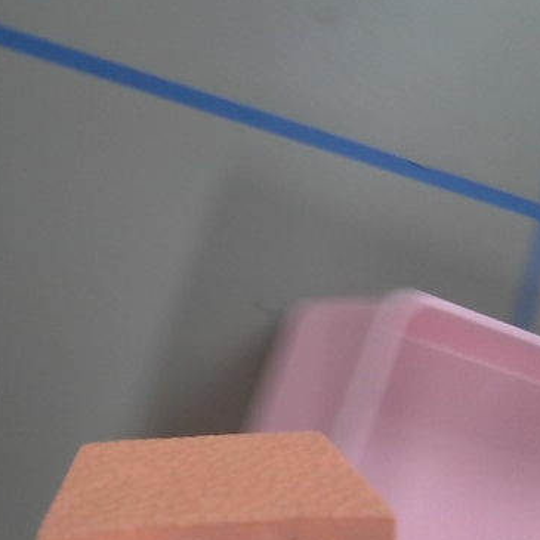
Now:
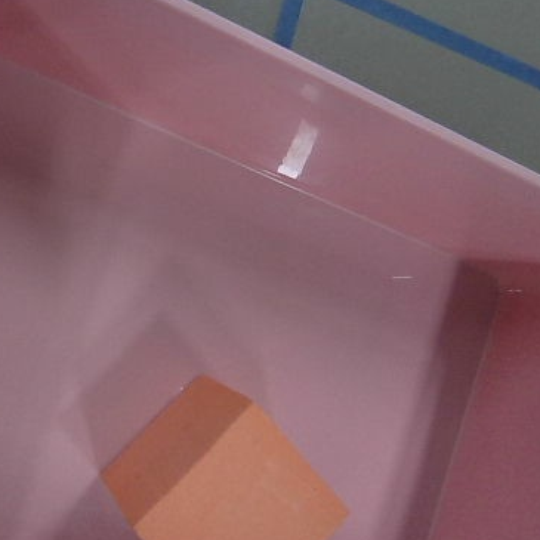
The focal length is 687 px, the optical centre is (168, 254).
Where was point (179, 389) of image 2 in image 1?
hidden
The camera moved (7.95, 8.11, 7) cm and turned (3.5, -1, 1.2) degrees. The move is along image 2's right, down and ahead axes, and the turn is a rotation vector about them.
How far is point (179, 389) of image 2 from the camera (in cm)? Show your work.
Same point in image 1: hidden, so can't triangulate
Estimated depth ≈ 31.0 cm
